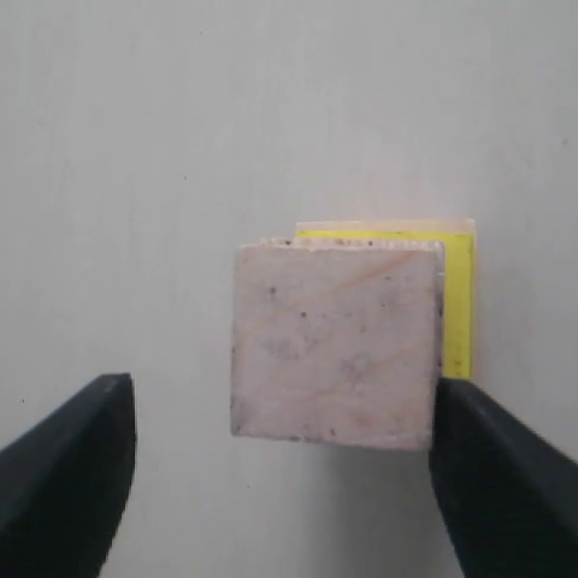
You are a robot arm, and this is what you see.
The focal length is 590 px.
> Please work out how wide the smallest wood cube is. Report lengths in millimetres. Tell me briefly.
41 mm
> How far into the scene is the smallest wood cube, counting from the camera, in millimetres? Tell me briefly.
The camera is 116 mm from the smallest wood cube.
